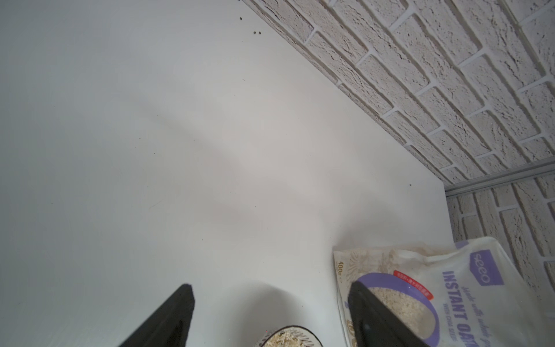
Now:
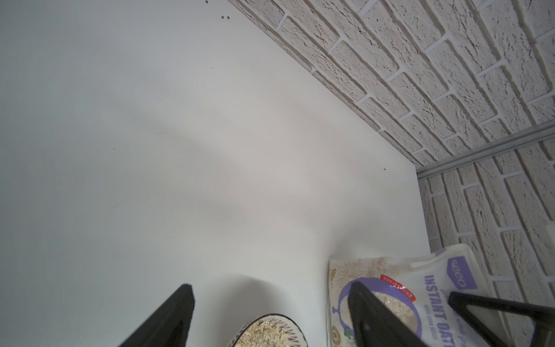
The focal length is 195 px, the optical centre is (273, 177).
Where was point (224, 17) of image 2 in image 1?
[255, 33]
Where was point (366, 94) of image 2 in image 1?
[393, 107]
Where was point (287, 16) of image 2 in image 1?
[316, 31]
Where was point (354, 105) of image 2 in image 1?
[379, 118]
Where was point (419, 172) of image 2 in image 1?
[447, 190]
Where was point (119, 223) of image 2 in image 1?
[155, 224]
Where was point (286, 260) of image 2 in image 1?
[307, 272]
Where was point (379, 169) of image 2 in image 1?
[404, 185]
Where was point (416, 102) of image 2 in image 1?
[447, 117]
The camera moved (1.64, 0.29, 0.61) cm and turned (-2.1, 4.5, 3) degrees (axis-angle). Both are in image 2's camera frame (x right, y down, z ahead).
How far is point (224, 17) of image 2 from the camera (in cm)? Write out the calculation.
In image 1: (255, 33)
Lens distortion: small, but non-square pixels can throw off triangulation
Estimated depth: about 41.7 cm
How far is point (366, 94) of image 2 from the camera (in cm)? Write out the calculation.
In image 1: (393, 107)
Lens distortion: small
With the camera's turn undone = (393, 107) rotated by (2.1, -4.5, -3) degrees = (371, 96)
Parallax in x = 371 - 366 = 5 px, too small to triangulate
Estimated depth: about 56.2 cm
